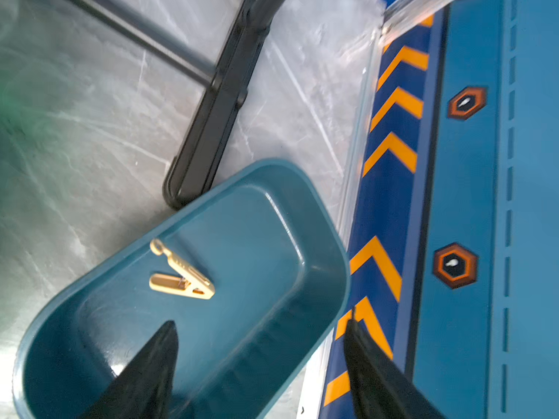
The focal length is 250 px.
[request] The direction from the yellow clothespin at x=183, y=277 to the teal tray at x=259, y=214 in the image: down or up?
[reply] up
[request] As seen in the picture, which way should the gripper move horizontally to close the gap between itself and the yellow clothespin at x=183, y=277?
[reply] left
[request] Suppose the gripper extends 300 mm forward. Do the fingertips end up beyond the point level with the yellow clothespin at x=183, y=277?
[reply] yes
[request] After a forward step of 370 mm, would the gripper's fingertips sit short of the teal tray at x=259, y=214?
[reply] no
